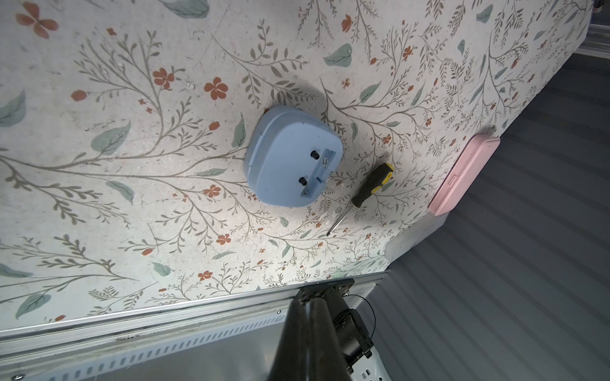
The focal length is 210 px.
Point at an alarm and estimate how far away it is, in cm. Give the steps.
Pixel: (290, 161)
Endpoints: (250, 138), (327, 181)
Apparent size = sqrt((327 - 250)^2 + (181 - 138)^2) = 88 px
Actual size ≈ 9.2 cm
Distance = focal length * actual size / apparent size = 210 * 9.2 / 88 = 22.0 cm
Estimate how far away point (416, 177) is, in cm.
42.9
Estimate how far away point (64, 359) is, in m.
0.245
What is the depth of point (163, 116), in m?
0.164
